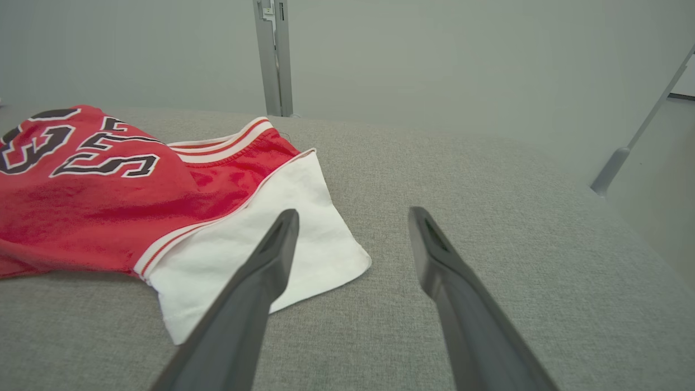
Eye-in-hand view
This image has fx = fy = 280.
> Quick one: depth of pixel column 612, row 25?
around 598 millimeters
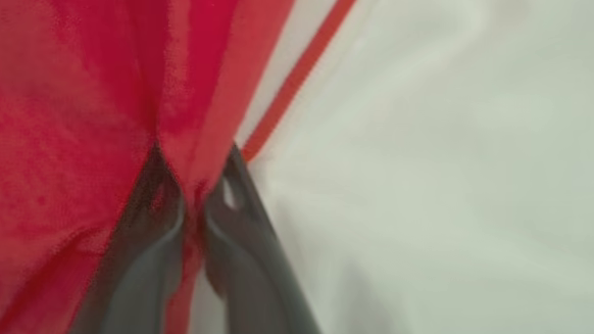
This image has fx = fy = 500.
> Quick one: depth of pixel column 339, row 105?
around 112 millimeters
